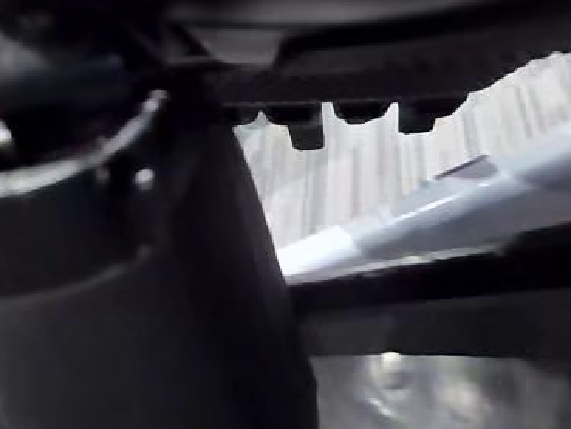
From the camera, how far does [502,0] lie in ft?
0.20

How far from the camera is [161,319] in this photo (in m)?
0.05

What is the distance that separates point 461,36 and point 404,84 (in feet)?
0.04

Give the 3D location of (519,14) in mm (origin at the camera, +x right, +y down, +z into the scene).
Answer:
(31, -26, 61)

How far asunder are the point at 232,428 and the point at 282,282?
3.0 cm

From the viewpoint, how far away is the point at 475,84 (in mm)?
77

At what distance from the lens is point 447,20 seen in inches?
2.43

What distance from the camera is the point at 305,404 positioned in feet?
0.29

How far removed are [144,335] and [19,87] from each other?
0.101 feet

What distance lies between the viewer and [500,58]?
0.07 metres

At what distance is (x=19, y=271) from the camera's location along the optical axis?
0.05 meters

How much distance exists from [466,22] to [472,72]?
0.01 m

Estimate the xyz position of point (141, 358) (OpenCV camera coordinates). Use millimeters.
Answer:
(-16, 16, 53)

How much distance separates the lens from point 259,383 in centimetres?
7.1

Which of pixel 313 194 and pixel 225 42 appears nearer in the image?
pixel 225 42

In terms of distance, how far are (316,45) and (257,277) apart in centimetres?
3.6

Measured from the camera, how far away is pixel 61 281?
0.161 feet

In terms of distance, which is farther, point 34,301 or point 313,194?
point 313,194

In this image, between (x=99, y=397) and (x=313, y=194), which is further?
(x=313, y=194)

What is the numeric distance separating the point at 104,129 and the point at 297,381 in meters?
0.06

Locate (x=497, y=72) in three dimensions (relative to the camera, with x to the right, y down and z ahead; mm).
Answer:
(33, -22, 73)
